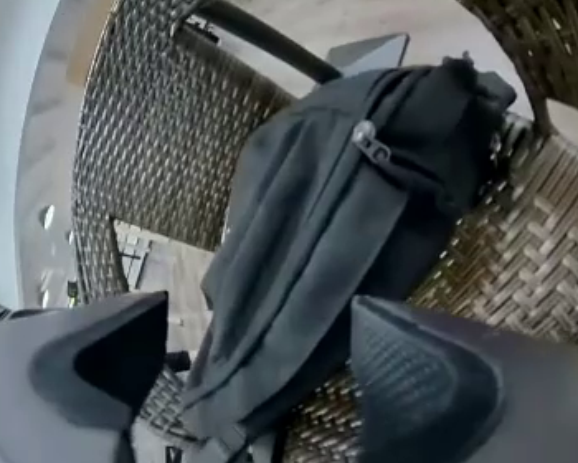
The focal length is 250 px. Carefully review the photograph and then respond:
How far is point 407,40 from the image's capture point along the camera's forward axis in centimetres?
57.3

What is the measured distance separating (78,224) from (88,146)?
125 millimetres

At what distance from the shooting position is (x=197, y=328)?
5.191 ft

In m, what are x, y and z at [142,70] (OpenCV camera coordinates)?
(-0.173, -0.185, 0.220)

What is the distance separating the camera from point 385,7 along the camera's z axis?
65.0 centimetres

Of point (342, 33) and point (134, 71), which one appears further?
point (342, 33)

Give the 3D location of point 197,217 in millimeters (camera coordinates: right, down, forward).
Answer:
(-137, -18, 358)

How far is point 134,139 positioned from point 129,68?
0.095m

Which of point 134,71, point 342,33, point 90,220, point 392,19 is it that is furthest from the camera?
point 342,33

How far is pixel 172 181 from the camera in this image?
0.320m

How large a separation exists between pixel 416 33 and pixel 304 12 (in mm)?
970

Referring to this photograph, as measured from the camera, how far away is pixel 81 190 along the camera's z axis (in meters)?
0.291

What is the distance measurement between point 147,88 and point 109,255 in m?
0.250

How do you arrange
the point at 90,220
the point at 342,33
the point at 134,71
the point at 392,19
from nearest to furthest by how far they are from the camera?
1. the point at 134,71
2. the point at 90,220
3. the point at 392,19
4. the point at 342,33

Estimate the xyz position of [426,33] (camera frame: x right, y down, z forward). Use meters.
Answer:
(0.423, -0.536, 0.530)

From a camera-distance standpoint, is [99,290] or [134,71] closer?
[134,71]

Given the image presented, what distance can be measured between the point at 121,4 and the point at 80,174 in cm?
24.4

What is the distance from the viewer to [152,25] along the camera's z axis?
0.594ft

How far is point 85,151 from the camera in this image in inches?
10.51

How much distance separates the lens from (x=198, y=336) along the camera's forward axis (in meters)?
1.542

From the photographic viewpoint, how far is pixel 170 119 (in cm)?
27.2

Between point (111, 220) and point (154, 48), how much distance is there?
0.832ft
